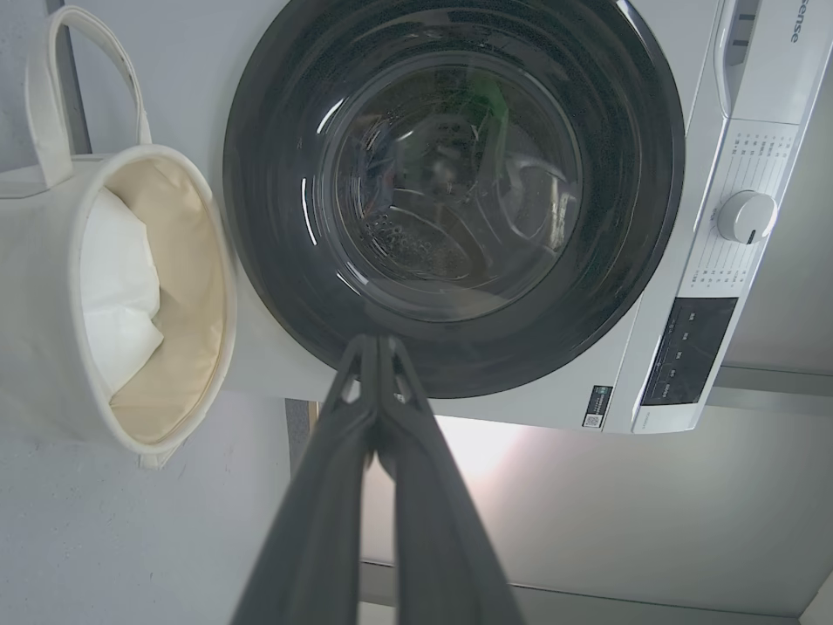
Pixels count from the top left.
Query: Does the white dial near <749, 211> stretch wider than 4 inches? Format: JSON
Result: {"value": false}
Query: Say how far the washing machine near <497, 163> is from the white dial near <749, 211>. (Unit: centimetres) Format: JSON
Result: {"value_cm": 26.6}
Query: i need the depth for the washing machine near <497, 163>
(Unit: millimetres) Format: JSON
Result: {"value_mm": 487}
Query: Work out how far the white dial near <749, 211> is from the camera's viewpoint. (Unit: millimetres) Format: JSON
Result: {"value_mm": 437}
